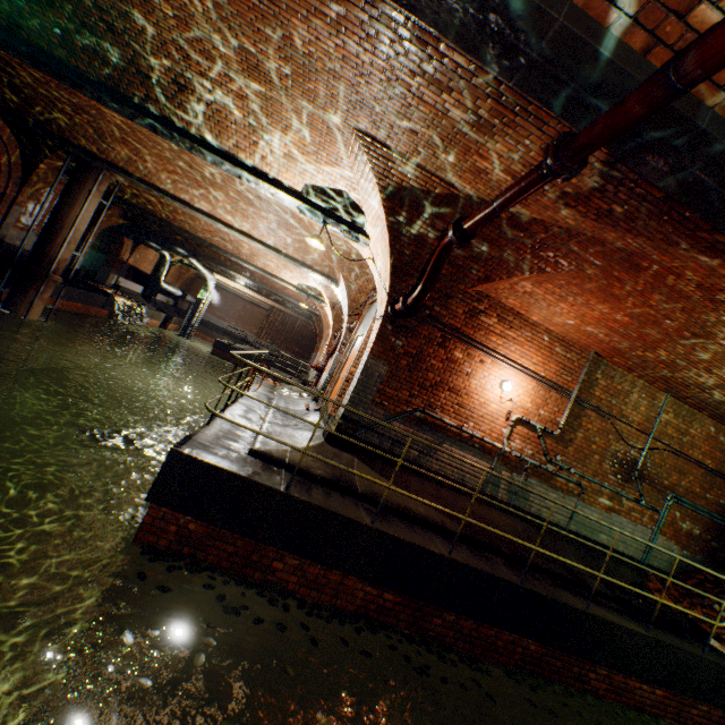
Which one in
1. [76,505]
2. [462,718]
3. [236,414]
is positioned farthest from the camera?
[76,505]

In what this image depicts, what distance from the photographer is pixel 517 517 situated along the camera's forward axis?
7730 millimetres

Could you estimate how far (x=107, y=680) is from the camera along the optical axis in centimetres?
438

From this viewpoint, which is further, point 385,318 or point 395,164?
point 385,318

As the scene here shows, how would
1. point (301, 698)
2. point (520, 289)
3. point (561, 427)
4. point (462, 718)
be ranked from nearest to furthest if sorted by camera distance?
point (301, 698), point (462, 718), point (520, 289), point (561, 427)

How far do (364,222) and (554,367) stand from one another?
16.7 ft

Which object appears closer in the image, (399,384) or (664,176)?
(664,176)

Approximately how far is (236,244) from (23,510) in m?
11.1

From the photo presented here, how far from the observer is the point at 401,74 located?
143 inches

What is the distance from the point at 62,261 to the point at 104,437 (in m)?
7.46

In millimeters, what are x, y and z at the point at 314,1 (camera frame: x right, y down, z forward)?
(-434, -3250, 3266)

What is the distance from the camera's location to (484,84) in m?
3.20

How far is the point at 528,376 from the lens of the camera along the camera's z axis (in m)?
7.74

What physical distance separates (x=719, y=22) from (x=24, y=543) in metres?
13.7

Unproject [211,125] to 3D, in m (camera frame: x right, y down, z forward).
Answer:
(-2.56, -4.02, 6.14)

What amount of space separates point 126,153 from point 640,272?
12.4 metres

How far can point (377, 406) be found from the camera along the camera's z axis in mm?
7203

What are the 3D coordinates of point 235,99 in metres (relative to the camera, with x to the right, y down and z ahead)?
(-1.91, -3.94, 5.43)

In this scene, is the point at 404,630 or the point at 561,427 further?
the point at 561,427

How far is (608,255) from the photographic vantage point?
5.07 m

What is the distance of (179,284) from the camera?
3462 centimetres

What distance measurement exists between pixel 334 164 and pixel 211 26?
7.24 feet

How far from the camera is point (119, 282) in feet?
80.9
